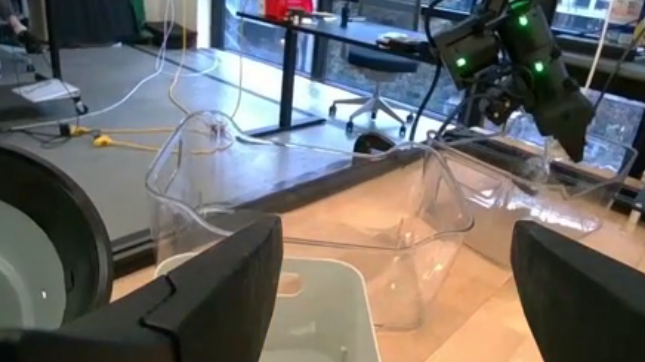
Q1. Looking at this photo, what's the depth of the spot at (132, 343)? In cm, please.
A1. 5

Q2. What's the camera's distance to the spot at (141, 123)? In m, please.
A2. 3.09

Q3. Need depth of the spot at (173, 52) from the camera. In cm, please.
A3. 492

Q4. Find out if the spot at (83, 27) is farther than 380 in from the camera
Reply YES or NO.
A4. NO

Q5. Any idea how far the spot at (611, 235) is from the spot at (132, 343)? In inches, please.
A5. 26

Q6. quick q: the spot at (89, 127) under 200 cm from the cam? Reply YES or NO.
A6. NO

